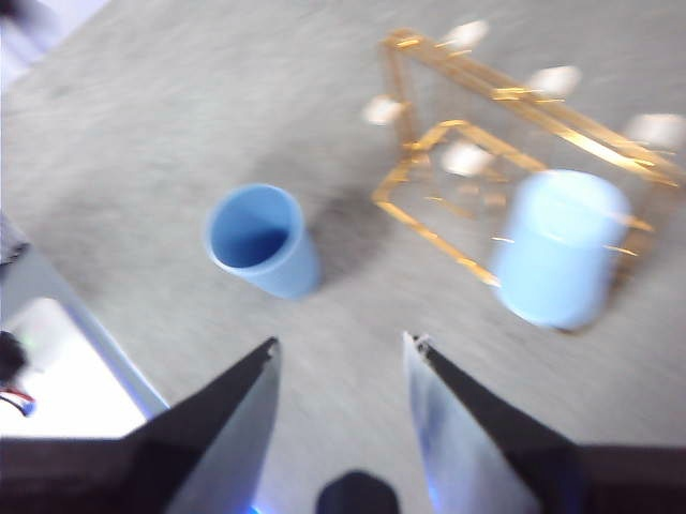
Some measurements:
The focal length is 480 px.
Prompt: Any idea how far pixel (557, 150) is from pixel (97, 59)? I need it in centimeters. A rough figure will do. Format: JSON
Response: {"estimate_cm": 64}

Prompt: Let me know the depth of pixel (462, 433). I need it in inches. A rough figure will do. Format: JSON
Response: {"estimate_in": 4}

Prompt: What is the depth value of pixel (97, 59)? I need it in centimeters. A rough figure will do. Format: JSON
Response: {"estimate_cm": 70}

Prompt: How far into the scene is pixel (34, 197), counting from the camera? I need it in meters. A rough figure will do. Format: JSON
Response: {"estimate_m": 0.61}

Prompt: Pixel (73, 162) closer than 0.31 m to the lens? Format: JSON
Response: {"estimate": false}

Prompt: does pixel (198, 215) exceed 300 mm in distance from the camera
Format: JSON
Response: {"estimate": true}

